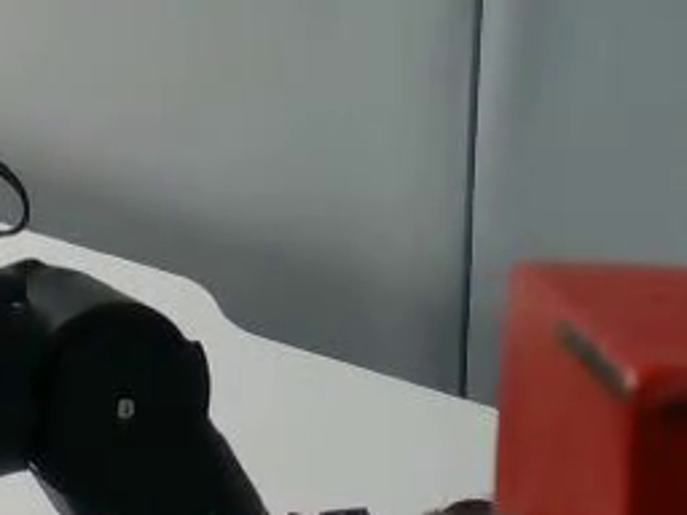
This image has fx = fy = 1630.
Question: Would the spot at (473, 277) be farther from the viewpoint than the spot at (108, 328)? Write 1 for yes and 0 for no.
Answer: 1

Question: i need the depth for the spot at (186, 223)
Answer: Roughly 97 centimeters from the viewpoint.

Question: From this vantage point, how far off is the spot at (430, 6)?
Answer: The camera is 81 centimeters from the spot at (430, 6).

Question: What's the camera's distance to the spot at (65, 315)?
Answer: It's 45 centimeters away.

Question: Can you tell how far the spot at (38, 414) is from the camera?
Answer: 44 centimeters or so.

